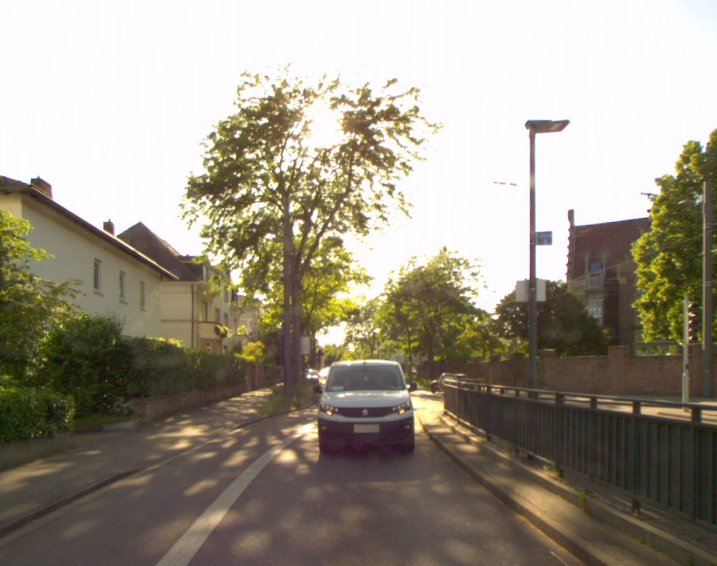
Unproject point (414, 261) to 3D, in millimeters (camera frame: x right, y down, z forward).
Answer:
(5129, -1667, 49682)

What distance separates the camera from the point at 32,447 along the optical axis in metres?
7.48

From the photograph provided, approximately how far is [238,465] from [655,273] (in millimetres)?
33260

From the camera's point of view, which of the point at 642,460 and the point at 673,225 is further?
the point at 673,225

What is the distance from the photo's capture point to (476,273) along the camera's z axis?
151ft

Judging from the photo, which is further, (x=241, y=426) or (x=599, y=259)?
(x=599, y=259)

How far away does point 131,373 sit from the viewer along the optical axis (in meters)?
12.8

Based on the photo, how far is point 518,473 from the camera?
21.3ft

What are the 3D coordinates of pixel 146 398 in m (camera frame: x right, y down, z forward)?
(-5.81, 3.14, 13.06)

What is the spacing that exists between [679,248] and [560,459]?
3110cm

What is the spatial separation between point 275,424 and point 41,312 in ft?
24.9

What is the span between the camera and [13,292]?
13753mm

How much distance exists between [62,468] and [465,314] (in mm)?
38615

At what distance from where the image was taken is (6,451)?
6.79 metres

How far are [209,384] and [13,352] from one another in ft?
26.5

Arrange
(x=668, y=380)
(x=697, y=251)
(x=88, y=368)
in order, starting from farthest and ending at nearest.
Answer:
(x=697, y=251), (x=668, y=380), (x=88, y=368)

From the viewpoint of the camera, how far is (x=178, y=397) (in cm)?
1562

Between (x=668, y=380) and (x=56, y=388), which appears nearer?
(x=56, y=388)

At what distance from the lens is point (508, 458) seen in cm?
739

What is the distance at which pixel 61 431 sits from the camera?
838 centimetres

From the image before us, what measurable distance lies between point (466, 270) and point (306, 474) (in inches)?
1792

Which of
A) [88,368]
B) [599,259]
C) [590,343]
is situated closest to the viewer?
[88,368]

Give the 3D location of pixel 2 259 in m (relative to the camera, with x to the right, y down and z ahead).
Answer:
(-11.38, -0.74, 15.66)
